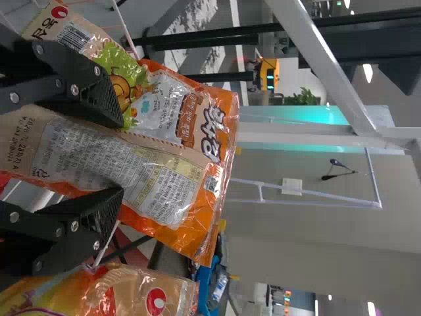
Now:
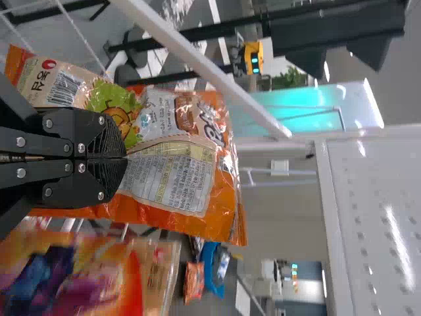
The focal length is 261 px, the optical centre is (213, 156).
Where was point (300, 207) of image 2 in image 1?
[312, 232]
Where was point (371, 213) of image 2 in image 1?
out of view
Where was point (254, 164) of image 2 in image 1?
[264, 179]
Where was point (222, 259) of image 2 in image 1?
[220, 280]
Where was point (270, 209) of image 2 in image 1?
[278, 230]
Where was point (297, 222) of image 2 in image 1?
[306, 248]
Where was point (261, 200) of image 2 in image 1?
[268, 219]
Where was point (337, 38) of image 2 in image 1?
[370, 54]
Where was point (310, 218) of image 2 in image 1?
[322, 245]
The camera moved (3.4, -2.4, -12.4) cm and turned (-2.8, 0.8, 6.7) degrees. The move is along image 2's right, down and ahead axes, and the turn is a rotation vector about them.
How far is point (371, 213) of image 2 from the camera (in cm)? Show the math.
Match in image 1: out of view, so can't triangulate
Depth by eye ~ 27.2 cm
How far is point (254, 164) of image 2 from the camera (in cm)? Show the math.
Match in image 1: (264, 179)
Lens distortion: small
Without the rotation = (264, 179) rotated by (2.8, -0.8, -6.7) degrees = (262, 160)
Parallax in x = 262 - 254 = 8 px, too small to triangulate
Depth by eye ~ 183.8 cm
